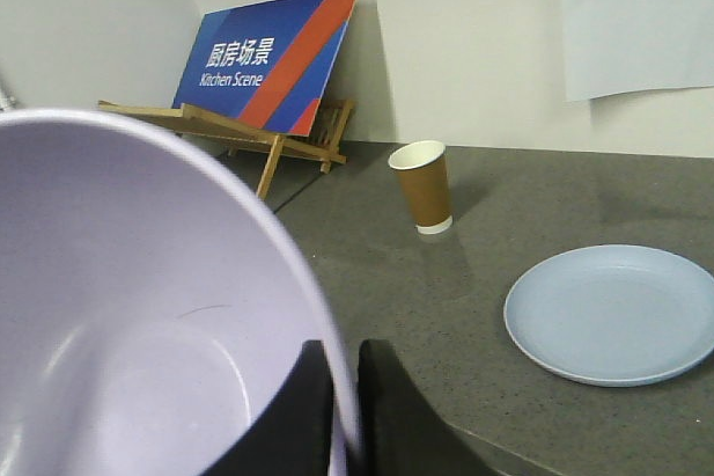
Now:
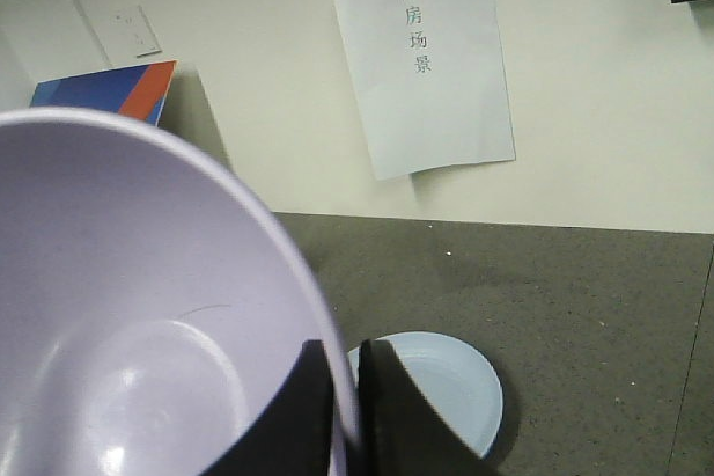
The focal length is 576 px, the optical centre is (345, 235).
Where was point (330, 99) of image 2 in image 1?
[518, 22]
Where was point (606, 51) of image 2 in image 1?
out of view
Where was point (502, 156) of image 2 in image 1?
[709, 82]
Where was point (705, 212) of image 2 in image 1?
out of view
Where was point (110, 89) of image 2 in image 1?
[282, 20]
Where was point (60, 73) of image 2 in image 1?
[231, 4]
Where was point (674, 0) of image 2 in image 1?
out of view
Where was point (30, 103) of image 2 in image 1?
[199, 33]
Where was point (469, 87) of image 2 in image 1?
[686, 6]
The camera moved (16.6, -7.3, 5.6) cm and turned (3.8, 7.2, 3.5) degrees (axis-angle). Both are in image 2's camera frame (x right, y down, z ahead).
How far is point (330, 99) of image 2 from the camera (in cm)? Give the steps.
Match in image 1: (518, 22)
Lens distortion: small
With the camera's turn undone = (518, 22) rotated by (-3.8, -7.2, -3.5) degrees = (427, 62)
Disparity in x = 427 - 330 = 97 px
Pixels from centre = 427 - 345 = 82 px
Depth = (focal length * move right - pixels from centre * move ahead) / disparity = (576 * 16.6 - 82 * 5.6) / 97 = (9561.6 - 459.2) / 97 = 9102.4 / 97 = 93.8 cm
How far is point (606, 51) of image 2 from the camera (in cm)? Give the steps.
Match in image 1: out of view, so can't triangulate
Estimated depth ~ 67.6 cm
